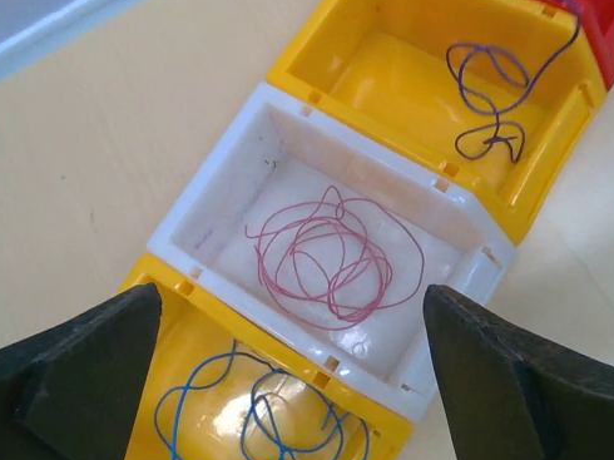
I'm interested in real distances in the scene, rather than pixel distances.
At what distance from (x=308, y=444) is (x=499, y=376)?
0.24 meters

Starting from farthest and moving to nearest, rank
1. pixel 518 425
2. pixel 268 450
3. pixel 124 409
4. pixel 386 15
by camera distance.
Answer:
pixel 386 15 → pixel 268 450 → pixel 124 409 → pixel 518 425

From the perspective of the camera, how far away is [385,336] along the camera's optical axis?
31.8 cm

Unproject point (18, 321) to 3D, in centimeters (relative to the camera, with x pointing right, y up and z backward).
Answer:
(-21.4, -6.8, -35.9)

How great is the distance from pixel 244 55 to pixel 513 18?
0.654 ft

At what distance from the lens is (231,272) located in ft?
1.12

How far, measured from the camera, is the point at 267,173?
1.143 ft

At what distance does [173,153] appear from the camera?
1.238 feet

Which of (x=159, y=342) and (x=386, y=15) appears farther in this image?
(x=386, y=15)

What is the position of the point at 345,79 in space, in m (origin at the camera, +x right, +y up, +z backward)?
(0.029, 0.112, -0.368)

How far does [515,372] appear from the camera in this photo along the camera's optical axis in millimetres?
86

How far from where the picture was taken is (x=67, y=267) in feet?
1.20

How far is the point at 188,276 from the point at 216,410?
0.11m

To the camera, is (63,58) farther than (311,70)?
Yes

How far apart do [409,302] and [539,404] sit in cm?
24.6

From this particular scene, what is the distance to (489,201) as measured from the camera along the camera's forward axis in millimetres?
267

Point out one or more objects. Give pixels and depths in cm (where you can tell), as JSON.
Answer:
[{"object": "pink wire", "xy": [327, 262]}, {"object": "white bin", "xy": [233, 152], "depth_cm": 28.8}]

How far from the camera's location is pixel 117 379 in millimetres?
119
